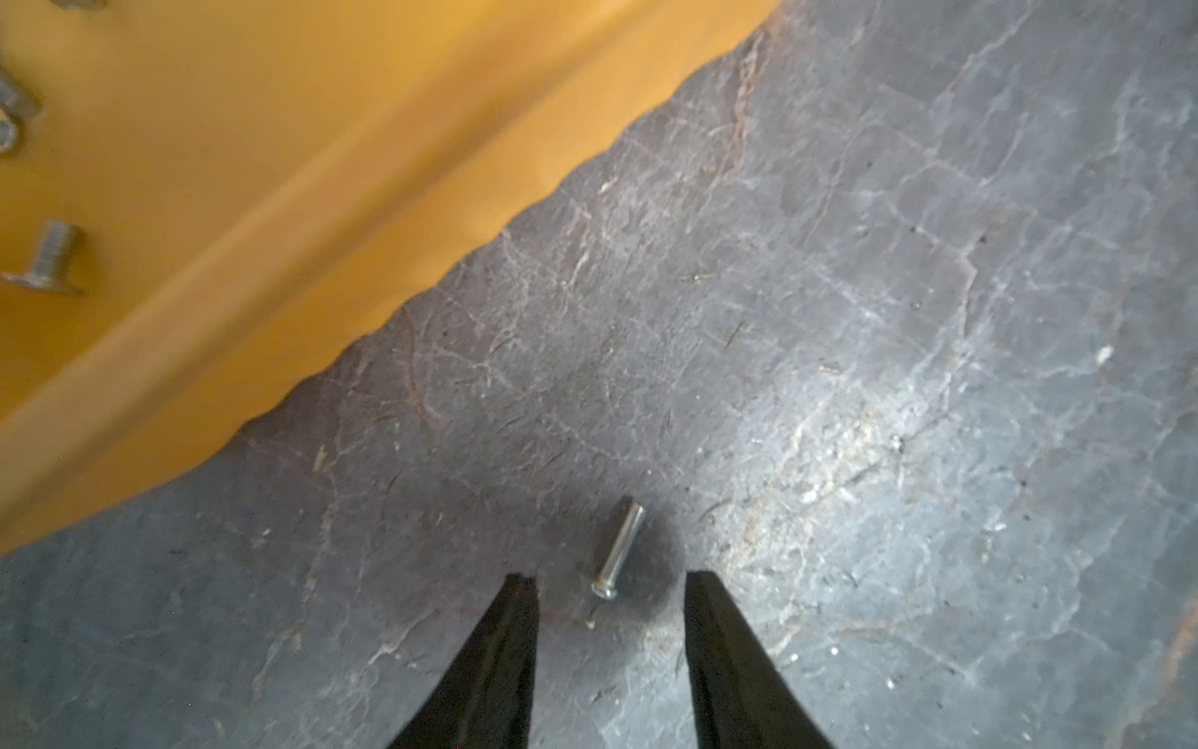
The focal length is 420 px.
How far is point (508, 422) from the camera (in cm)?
10.4
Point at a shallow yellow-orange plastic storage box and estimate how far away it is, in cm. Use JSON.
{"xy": [281, 157], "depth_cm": 9.8}
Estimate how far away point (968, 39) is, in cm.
9.6
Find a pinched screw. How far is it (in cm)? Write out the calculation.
Pixel: (605, 583)
Edges: (600, 597), (639, 504)
Apparent span = √((639 - 600)² + (597 - 504)²) = 101 px
Actual span ≈ 2.3 cm
Depth = focal length · actual span / apparent span = 420 · 2.3 / 101 = 9.6 cm
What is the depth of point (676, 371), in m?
0.103
